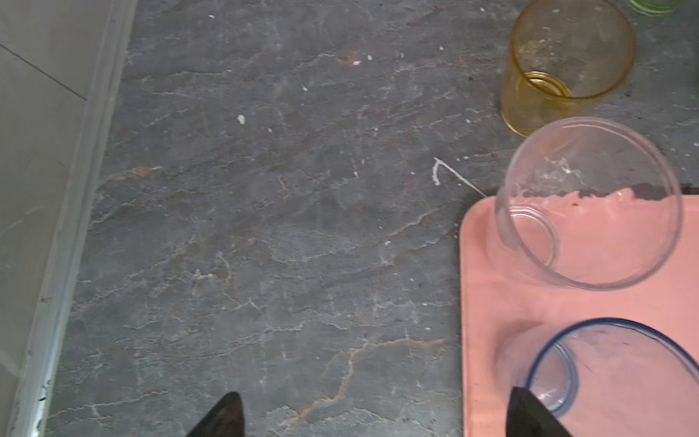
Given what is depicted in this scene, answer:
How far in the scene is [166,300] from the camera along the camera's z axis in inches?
14.31

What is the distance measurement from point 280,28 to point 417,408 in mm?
372

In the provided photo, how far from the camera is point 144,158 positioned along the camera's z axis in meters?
0.401

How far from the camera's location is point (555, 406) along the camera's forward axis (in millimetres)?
274

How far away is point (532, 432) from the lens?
7.6cm

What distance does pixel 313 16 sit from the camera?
15.72 inches

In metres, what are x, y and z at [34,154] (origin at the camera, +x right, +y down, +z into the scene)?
(-0.341, -0.066, 0.430)

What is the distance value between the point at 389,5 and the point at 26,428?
0.533m

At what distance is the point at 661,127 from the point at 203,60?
456mm

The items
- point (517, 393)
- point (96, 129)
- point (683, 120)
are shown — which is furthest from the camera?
point (96, 129)

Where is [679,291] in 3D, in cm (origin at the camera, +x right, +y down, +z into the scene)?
(26.2, 5.4, 28.0)

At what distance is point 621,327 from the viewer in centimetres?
16.6

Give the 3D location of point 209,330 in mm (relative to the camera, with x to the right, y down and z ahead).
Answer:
(-124, 93, 349)

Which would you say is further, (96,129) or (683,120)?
(96,129)

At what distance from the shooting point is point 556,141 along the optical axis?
0.196 meters

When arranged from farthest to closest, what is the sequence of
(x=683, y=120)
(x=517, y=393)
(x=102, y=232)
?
(x=102, y=232) > (x=683, y=120) > (x=517, y=393)

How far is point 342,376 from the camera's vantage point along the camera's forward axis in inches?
12.57

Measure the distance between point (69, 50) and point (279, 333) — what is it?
41.1 centimetres

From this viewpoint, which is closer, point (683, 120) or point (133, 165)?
point (683, 120)

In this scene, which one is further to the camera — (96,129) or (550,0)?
(96,129)

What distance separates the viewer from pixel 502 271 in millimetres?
305

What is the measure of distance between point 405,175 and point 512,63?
0.127 metres

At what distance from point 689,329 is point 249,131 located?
16.29 inches
